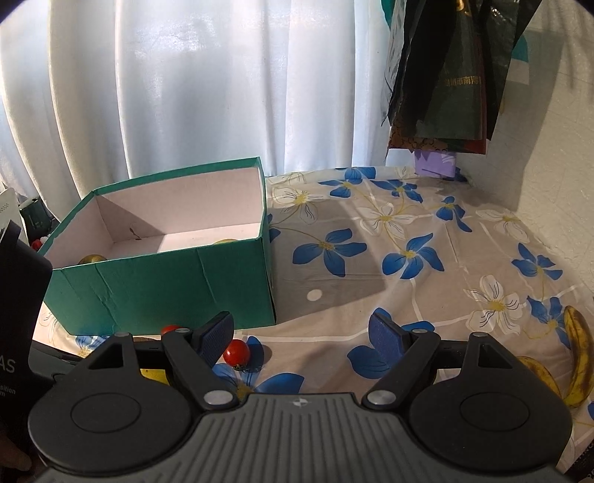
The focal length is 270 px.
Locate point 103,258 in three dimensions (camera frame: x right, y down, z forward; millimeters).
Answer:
(-257, 10, 296)

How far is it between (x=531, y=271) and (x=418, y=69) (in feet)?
1.090

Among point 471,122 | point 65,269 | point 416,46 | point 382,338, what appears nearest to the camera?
point 382,338

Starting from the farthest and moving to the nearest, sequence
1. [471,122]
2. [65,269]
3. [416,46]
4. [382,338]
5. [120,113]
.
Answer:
[120,113], [471,122], [416,46], [65,269], [382,338]

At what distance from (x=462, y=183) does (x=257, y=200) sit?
0.460 meters

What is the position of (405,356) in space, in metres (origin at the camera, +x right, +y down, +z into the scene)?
(0.031, 0.031, 0.073)

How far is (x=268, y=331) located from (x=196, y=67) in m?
0.476

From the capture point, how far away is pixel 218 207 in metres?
0.405

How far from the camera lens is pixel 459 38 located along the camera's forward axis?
0.230m

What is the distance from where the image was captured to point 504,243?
0.363m

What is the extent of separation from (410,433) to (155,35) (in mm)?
595

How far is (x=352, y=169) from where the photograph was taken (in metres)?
0.549

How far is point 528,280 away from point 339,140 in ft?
1.496

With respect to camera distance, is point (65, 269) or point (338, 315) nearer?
point (65, 269)

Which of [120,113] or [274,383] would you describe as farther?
[120,113]

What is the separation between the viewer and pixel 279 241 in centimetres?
39.4

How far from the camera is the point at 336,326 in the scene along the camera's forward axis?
0.273 m

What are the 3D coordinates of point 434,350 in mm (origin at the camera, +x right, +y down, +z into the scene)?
(42, 31, 75)

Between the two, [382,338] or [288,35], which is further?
[288,35]

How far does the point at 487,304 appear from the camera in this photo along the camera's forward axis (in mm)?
274

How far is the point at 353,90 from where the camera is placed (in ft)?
1.599

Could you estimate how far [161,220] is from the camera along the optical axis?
0.403 m

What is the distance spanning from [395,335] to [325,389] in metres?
0.150
